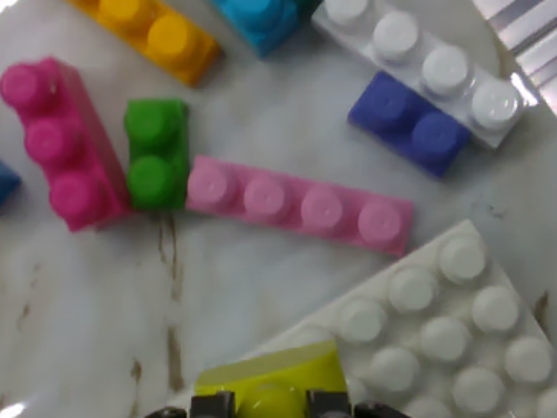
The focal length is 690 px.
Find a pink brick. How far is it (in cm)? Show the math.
Pixel: (262, 196)
Edge pixels: (188, 180), (409, 229)
Span in the image = sqrt((409 - 188)^2 + (229 - 180)^2) = 226 px
Actual span ≈ 12.1 cm
Depth = focal length * actual span / span in the image = 690 * 12.1 / 226 = 36.9 cm
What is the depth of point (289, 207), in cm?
37.4
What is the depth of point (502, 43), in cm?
39.8
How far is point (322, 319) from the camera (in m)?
0.38
